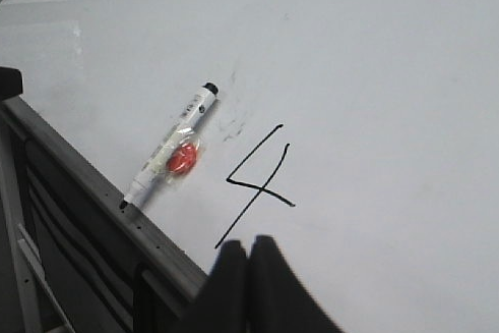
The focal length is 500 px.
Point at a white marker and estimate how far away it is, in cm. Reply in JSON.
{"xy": [199, 105], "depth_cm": 42.0}
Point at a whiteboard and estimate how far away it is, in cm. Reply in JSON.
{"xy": [398, 34], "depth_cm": 37.0}
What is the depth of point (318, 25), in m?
0.42
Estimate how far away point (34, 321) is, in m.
1.26
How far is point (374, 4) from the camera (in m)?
0.40
